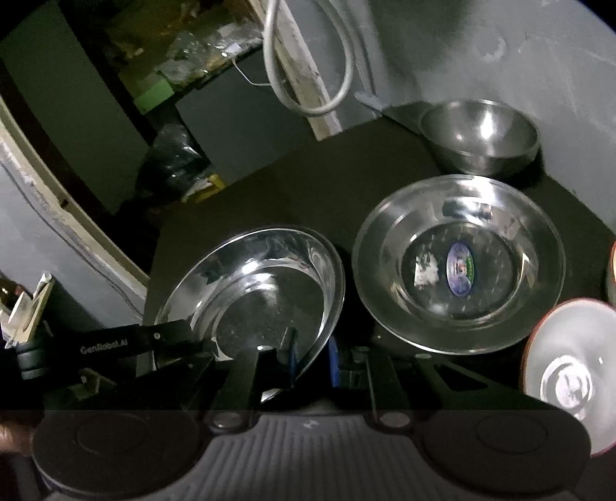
depth diff the surface at (187, 150) - the surface at (151, 337): 50.0 inches
the surface at (288, 249) camera depth: 8.6 inches
larger camera distance the surface at (447, 168) or the surface at (376, 70): the surface at (376, 70)
the surface at (445, 109) depth from viewpoint: 9.8 inches
estimated depth of the surface at (217, 276): 9.1 inches
3D dist the surface at (217, 276) to the surface at (288, 249): 2.6 inches
